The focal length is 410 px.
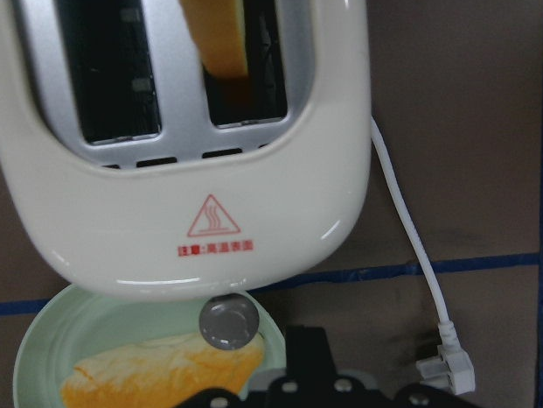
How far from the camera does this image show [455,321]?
12.33 inches

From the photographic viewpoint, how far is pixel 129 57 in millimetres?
158

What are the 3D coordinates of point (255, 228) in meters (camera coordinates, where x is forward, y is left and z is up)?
(0.134, 0.005, -0.008)

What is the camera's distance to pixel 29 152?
12.8 cm

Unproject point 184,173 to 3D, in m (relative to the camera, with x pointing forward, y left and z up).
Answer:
(0.131, 0.028, 0.010)

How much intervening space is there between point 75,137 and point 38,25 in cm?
3.5

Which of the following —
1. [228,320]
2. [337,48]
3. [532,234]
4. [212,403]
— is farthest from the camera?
[532,234]

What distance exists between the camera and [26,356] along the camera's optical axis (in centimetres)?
27.8

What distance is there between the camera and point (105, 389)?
26.2cm

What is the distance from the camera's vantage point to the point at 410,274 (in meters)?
0.305

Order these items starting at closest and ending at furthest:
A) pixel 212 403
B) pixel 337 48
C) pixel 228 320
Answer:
pixel 212 403 → pixel 337 48 → pixel 228 320

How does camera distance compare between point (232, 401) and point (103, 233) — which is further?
point (103, 233)

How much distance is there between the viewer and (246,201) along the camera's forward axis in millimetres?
133

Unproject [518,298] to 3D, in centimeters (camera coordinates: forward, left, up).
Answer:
(31.3, -19.2, -7.4)

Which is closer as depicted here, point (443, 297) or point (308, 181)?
point (308, 181)

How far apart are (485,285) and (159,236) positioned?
273 mm

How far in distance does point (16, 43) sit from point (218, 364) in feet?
0.702

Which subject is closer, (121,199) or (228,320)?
(121,199)

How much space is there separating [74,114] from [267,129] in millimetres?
61

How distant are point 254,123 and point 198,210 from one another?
0.035 metres

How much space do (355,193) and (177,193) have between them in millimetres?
59

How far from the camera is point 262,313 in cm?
27.9

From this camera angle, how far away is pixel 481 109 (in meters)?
0.292
